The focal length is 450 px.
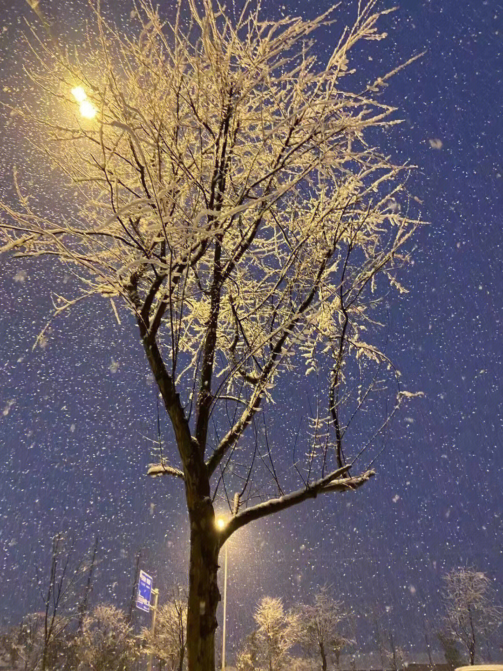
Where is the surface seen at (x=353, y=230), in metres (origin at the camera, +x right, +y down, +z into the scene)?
(0.77, -0.79, 3.37)

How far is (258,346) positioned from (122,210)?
165 cm

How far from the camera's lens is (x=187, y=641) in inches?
113

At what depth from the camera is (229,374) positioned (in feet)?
9.77

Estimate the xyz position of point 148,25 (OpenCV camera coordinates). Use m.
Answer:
(-0.54, -1.62, 2.33)

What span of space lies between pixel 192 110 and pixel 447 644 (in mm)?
57498

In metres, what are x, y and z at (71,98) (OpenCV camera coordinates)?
(-1.18, -1.56, 2.93)

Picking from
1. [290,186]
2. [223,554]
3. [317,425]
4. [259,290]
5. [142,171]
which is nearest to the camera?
[290,186]

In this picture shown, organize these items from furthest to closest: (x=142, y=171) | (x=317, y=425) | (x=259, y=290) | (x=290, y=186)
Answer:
1. (x=259, y=290)
2. (x=317, y=425)
3. (x=142, y=171)
4. (x=290, y=186)

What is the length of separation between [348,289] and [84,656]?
53134mm

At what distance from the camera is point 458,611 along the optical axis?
35.1 metres

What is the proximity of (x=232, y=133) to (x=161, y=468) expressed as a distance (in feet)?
8.75

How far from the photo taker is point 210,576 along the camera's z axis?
9.83 ft

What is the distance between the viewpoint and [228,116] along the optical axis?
2.75 meters

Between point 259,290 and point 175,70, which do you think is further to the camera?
point 259,290

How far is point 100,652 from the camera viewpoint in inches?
1603

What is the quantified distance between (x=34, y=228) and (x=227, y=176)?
1.25m

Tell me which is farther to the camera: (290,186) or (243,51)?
(243,51)

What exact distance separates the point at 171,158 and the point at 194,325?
2062mm

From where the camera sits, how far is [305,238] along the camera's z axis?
275 cm

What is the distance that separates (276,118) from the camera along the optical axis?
2496mm

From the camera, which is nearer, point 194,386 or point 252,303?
point 194,386

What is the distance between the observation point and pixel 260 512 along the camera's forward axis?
337 centimetres
